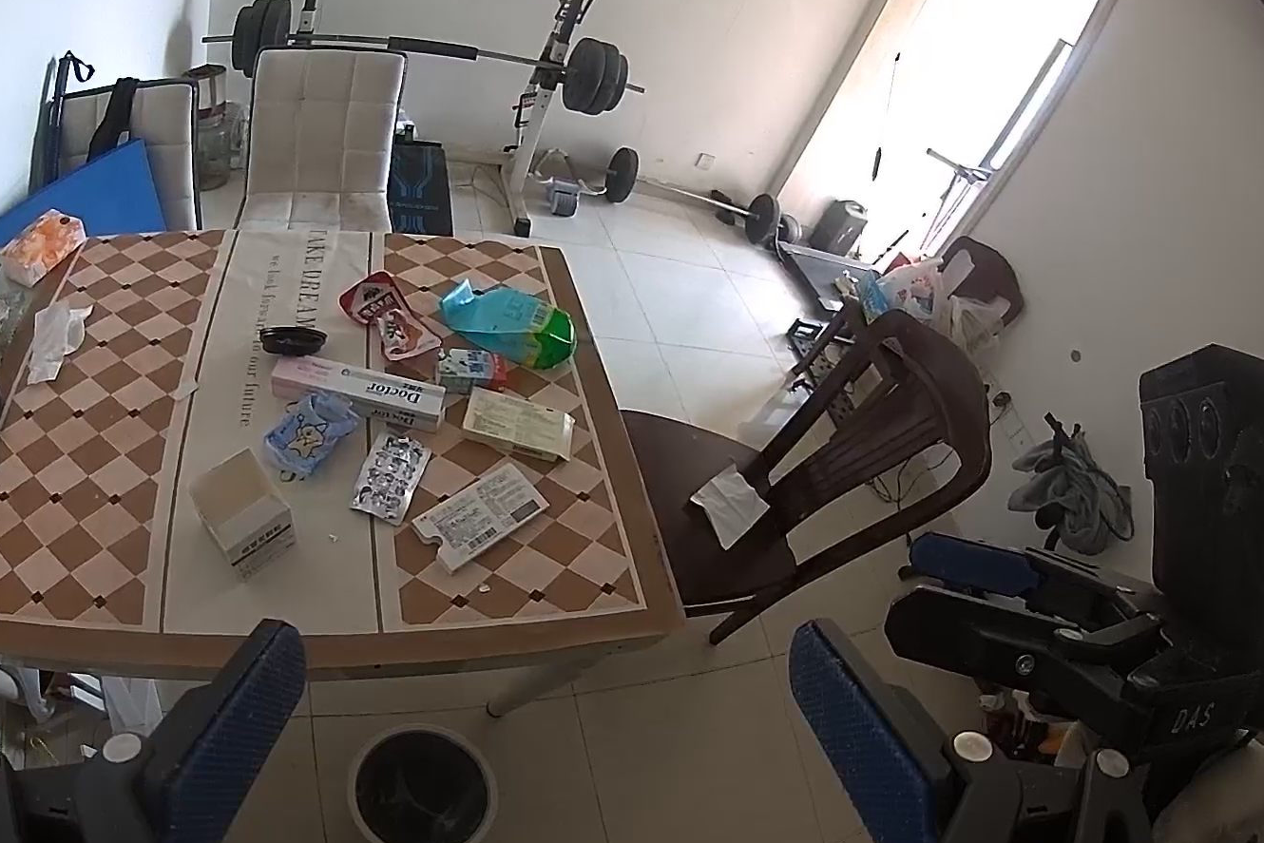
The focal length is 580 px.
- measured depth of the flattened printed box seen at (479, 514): 640 mm
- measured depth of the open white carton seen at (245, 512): 485 mm
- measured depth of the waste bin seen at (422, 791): 987 mm
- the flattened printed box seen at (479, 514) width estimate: 72 mm
